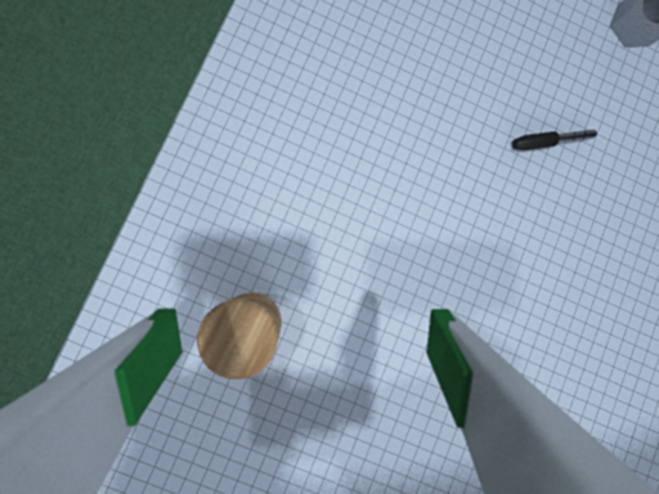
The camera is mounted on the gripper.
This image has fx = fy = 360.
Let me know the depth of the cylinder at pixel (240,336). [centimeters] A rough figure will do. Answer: Its depth is about 17 cm.
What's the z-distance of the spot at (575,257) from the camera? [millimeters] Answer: It's 241 mm away.
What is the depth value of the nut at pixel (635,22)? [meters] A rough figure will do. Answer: Depth: 0.24 m.
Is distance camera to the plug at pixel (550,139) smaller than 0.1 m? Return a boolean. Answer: False
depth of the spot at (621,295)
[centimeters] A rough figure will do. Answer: The spot at (621,295) sits about 24 cm away.
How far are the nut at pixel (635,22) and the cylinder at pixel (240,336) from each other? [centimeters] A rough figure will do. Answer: It's about 32 cm.
